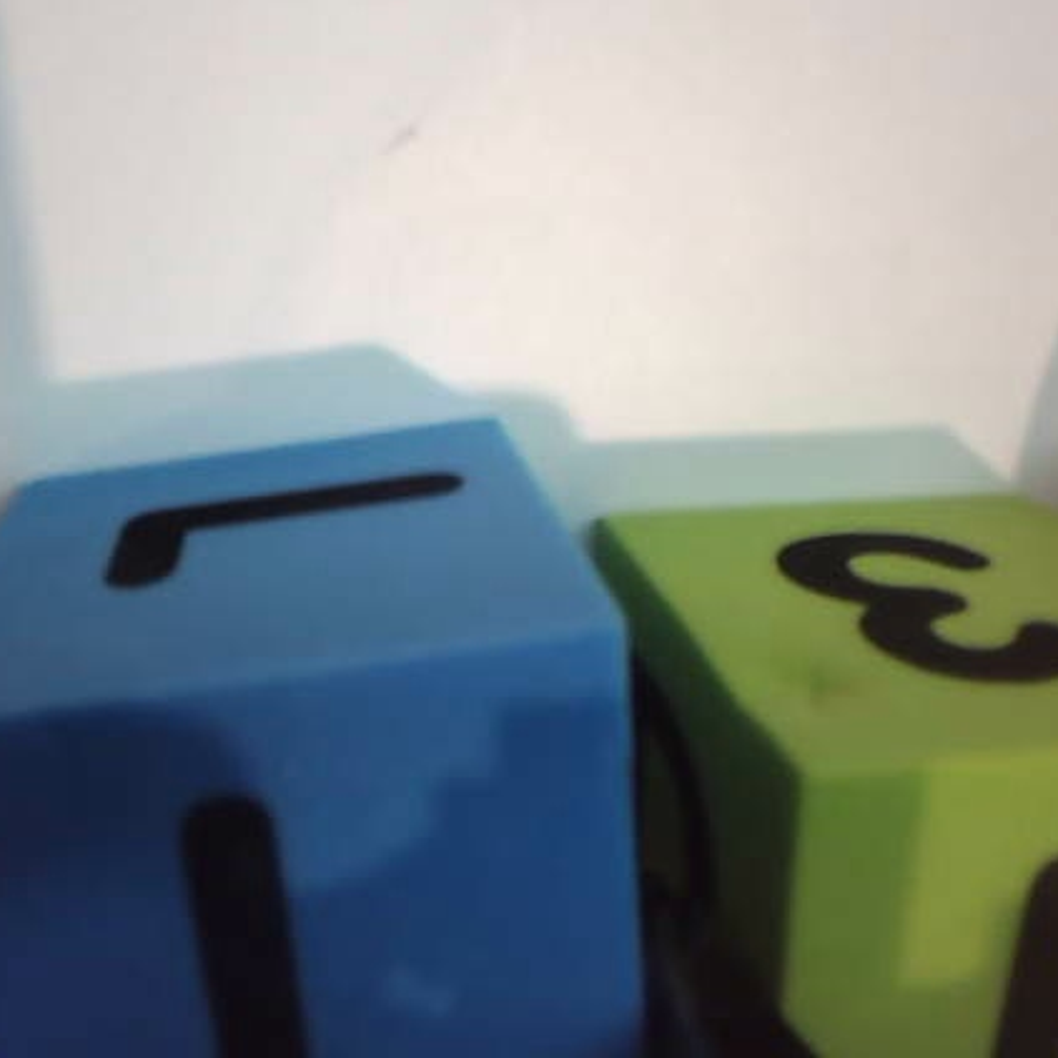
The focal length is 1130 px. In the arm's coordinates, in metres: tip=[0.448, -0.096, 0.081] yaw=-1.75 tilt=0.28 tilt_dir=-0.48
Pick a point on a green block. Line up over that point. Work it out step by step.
Green block: at (898, 733)
Where the gripper would land: (278, 915)
Offset right in the picture ~ 0.045 m
Offset up in the picture ~ 0.021 m
Picture right, in the arm's axes = (cos(yaw), sin(yaw)) = (cos(-1.75), sin(-1.75)) = (-0.178, -0.984)
Picture up, in the arm's axes = (-sin(yaw), cos(yaw)) = (0.984, -0.178)
Move = offset right * picture right + offset up * picture up = 0.045 * (-0.178, -0.984) + 0.021 * (0.984, -0.178) = (0.013, -0.048) m
Goal = tip + move = (0.448, -0.096) + (0.013, -0.048) = (0.461, -0.144) m
Distance to move = sqrt(0.013**2 + (-0.048)**2) = 0.050 m
Lined up to begin with (within 0.02 m)? 0.050 >= 0.02, so no
